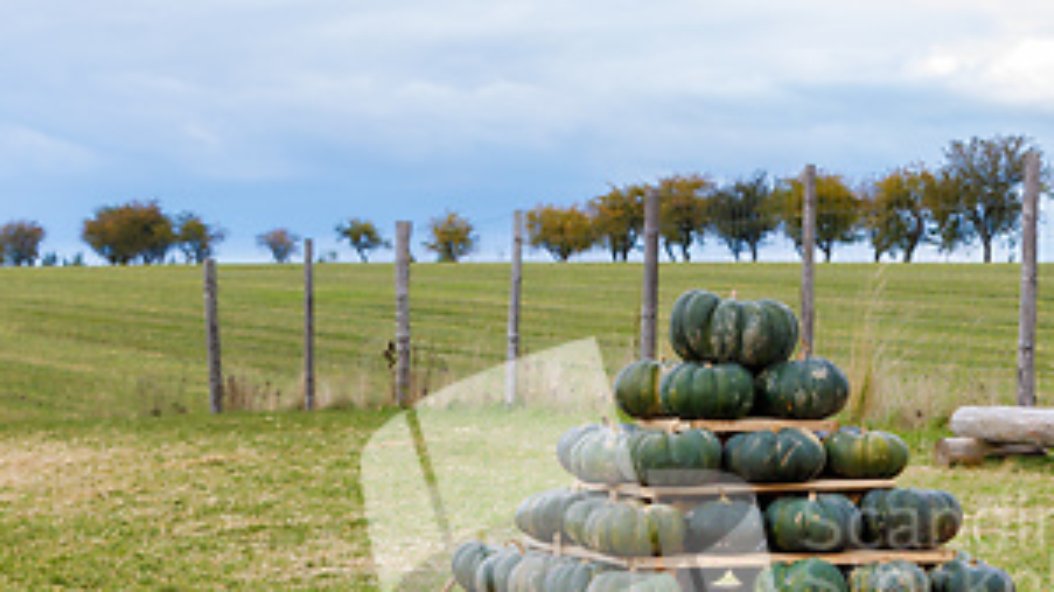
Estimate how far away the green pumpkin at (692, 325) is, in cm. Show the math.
Endpoints: (696, 289), (696, 360)
Real size ≈ 27.3 cm
Size in pixels = 360 − 289 = 71 px
Focal length ≈ 1510 px
Depth = focal length × real size ÷ size in pixels = 1510 × 27.3 ÷ 71 = 580.6 cm
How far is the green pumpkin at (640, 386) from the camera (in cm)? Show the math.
Endpoints: (640, 359), (640, 419)
Real size ≈ 22.9 cm
Size in pixels = 419 − 359 = 60 px
Depth = focal length × real size ÷ size in pixels = 1510 × 22.9 ÷ 60 = 576.3 cm
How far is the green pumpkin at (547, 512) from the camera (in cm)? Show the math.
Endpoints: (574, 488), (537, 541)
Real size ≈ 24.9 cm
Size in pixels = √((574 − 537)² + (541 − 488)²) = 65 px
Depth = focal length × real size ÷ size in pixels = 1510 × 24.9 ÷ 65 = 578.4 cm
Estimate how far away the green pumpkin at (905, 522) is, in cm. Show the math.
Endpoints: (860, 518), (963, 518)
Real size ≈ 38.2 cm
Size in pixels = 963 − 860 = 103 px
Depth = focal length × real size ÷ size in pixels = 1510 × 38.2 ÷ 103 = 560.0 cm
